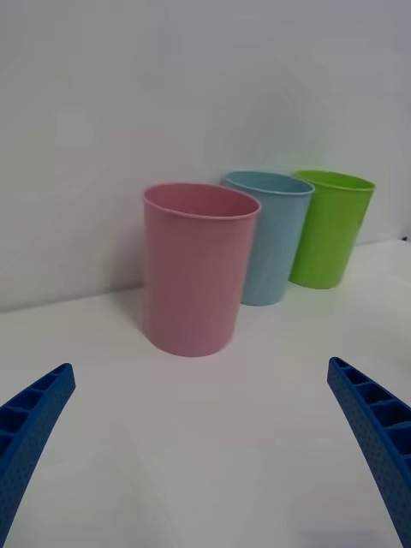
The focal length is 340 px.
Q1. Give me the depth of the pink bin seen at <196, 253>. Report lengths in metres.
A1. 0.420 metres or so.

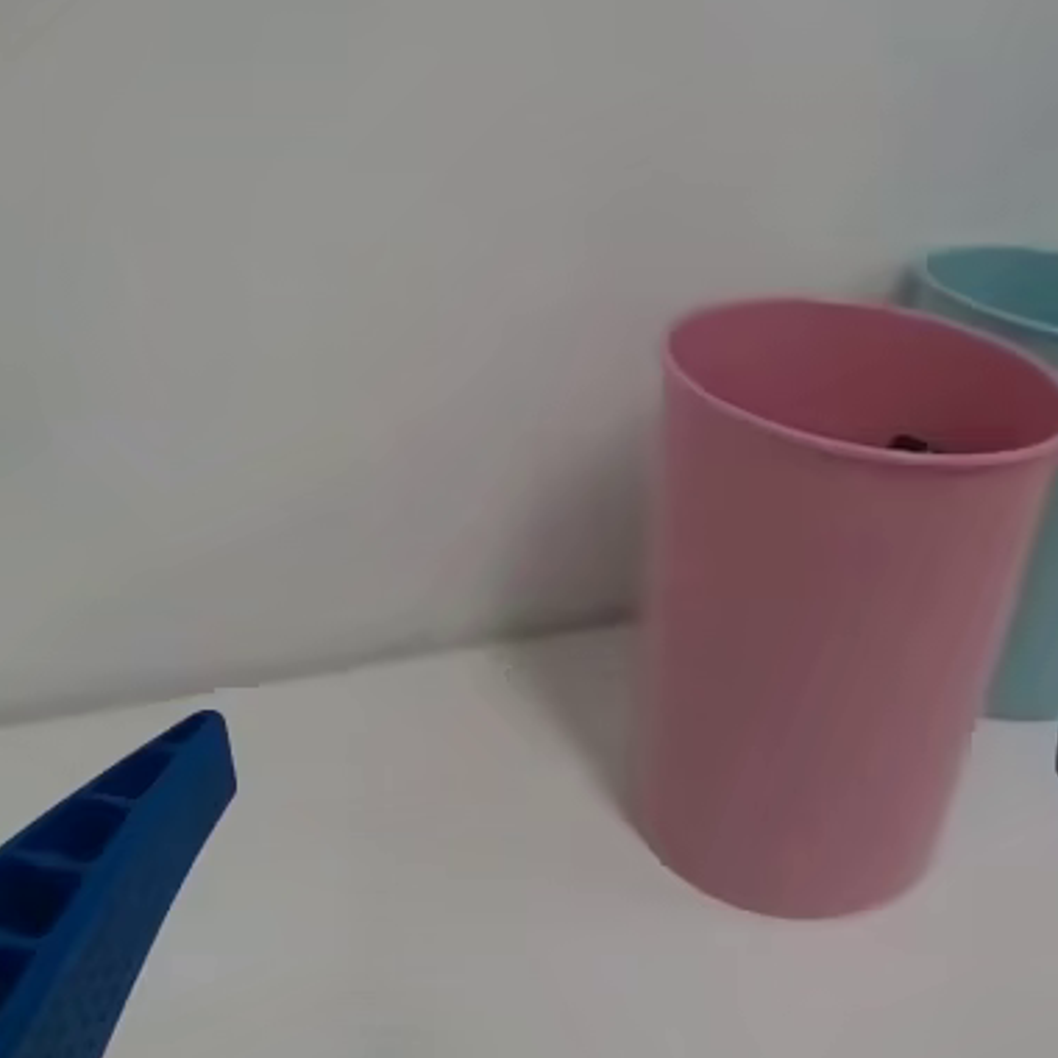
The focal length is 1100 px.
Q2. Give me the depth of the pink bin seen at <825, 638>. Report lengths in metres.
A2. 0.398 metres or so.

